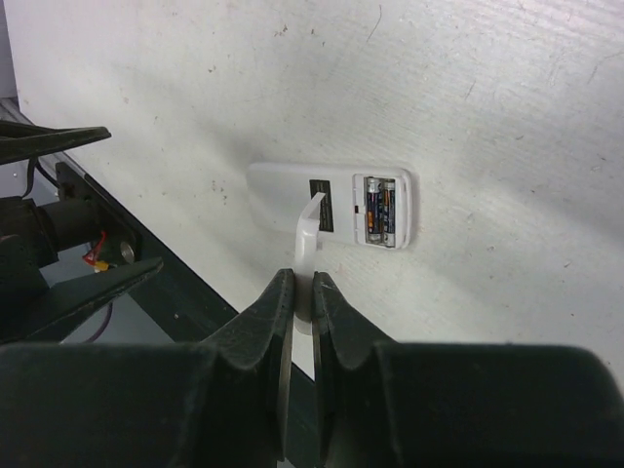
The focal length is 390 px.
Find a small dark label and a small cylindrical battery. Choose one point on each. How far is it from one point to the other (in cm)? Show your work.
Small dark label: pixel (317, 185), depth ≈ 26.3 cm
Small cylindrical battery: pixel (388, 185), depth ≈ 23.6 cm
Difference in the image plane ≈ 4.3 cm
Depth difference = 26.3 − 23.6 = 2.7 cm
Total distance = √(difference in the image plane² + depth difference²) = √(4.3² + 2.7²) = 5.1 cm
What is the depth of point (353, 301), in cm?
29.8
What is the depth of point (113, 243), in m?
0.51
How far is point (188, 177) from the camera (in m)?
0.38
